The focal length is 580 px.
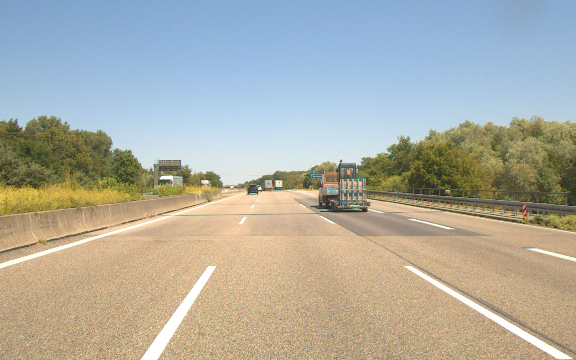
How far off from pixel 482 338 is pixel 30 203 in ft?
44.8

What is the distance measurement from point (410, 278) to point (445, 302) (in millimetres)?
1928

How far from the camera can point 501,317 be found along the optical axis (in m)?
6.78

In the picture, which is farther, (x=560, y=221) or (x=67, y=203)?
(x=560, y=221)

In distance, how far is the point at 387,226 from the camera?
70.2 ft

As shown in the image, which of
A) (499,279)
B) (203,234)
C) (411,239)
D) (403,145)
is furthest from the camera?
(403,145)

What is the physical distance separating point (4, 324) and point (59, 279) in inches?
117

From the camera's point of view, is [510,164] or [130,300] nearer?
[130,300]

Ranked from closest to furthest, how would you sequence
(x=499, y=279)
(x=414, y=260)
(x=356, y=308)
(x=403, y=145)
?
1. (x=356, y=308)
2. (x=499, y=279)
3. (x=414, y=260)
4. (x=403, y=145)

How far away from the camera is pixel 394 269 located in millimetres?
10536

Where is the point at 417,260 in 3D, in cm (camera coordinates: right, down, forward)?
(270, 159, 1199)

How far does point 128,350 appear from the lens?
5.44 meters

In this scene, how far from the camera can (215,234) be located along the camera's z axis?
705 inches

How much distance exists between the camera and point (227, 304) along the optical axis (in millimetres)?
7500

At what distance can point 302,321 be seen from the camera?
21.4 feet

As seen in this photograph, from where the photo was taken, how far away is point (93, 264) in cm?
1130

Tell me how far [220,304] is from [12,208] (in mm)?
9006

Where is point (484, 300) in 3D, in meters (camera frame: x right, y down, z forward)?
(2.65, 1.56, 7.79)

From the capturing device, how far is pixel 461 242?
51.1ft

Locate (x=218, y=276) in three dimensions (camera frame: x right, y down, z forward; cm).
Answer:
(-120, 156, 982)

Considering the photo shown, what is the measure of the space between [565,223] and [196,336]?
61.1ft

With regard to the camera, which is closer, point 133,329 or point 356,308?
point 133,329

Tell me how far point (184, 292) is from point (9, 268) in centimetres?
440
